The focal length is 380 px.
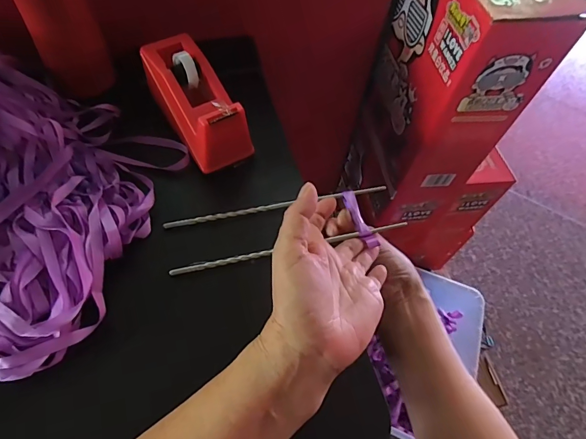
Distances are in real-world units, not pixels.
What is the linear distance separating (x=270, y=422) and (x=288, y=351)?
0.140 ft

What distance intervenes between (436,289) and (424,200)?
0.242m

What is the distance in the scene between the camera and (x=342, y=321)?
0.834 feet

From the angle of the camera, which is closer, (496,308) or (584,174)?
(496,308)

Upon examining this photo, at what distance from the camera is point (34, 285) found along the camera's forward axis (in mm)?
292

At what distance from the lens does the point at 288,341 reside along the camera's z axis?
0.764ft

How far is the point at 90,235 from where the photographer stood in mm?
304

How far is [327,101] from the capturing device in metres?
0.631

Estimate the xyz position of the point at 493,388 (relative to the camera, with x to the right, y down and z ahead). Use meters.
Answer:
(0.389, 0.333, 0.782)

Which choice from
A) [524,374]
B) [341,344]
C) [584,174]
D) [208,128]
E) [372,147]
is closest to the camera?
[341,344]

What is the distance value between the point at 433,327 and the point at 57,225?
366 millimetres

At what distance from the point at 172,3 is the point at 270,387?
54.3 centimetres

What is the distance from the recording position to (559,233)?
1396 mm

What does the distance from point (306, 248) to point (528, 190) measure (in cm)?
152.0

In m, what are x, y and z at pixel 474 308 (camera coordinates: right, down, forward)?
(0.339, 0.168, 0.750)

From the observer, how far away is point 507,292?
122.7cm

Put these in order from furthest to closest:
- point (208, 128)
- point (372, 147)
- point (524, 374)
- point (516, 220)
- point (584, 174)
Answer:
1. point (584, 174)
2. point (516, 220)
3. point (524, 374)
4. point (372, 147)
5. point (208, 128)

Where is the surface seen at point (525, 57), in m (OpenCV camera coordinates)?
(0.237, -0.168, 0.414)

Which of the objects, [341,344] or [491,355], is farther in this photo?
[491,355]

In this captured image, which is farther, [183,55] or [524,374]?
[524,374]

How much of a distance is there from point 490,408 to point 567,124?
1793 millimetres

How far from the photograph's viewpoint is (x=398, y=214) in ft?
2.195

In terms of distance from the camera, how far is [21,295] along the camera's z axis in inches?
11.10
